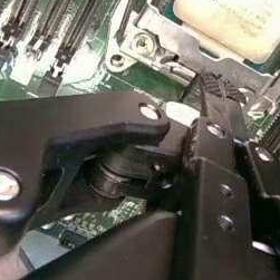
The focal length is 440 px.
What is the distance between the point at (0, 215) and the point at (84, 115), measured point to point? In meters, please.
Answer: 0.037
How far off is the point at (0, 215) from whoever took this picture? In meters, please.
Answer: 0.067
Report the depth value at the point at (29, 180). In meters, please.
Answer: 0.075
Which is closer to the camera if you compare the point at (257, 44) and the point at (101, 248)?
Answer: point at (101, 248)
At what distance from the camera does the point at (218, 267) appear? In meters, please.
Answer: 0.070
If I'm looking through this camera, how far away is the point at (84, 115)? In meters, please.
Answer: 0.099
